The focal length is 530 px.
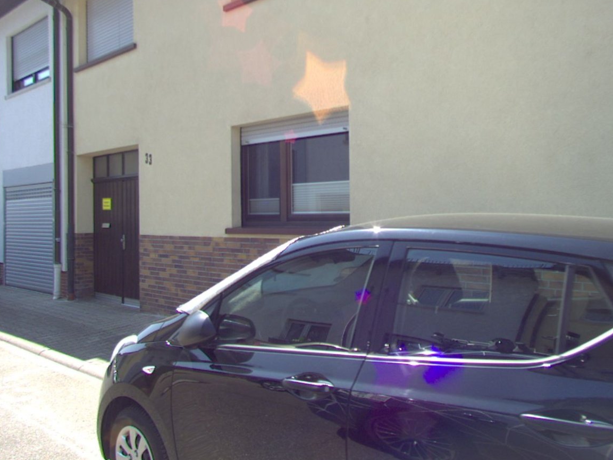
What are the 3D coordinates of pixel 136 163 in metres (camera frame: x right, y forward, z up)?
(-2.75, 8.68, 1.06)

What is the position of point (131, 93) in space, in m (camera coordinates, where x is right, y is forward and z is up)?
(-2.74, 8.32, 2.08)

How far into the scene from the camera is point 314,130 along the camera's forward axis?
235 inches

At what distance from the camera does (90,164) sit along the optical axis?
985cm

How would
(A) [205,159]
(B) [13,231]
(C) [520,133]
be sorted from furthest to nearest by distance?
(B) [13,231] > (A) [205,159] > (C) [520,133]

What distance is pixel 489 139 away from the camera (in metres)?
4.46

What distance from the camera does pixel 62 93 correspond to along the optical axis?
32.5ft

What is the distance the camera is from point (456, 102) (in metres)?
4.64

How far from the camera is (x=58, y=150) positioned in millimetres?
9948

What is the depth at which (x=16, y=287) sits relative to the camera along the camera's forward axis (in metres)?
11.6

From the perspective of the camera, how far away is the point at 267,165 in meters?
6.96

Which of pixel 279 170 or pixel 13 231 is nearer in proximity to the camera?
pixel 279 170

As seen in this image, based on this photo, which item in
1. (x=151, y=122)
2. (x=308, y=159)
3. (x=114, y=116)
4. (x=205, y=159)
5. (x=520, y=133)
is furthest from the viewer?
(x=308, y=159)

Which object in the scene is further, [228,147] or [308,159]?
[308,159]

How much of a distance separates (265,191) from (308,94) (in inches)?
67.5

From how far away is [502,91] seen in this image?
14.3 feet

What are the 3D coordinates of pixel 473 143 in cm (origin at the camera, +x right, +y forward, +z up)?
(145, 454, 73)

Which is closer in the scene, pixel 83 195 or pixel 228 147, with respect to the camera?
pixel 228 147

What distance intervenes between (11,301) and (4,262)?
233cm

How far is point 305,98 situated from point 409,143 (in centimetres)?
145

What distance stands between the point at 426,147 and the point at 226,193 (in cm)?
291

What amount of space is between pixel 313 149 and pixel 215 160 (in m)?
4.01

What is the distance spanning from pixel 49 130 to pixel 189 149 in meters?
4.54
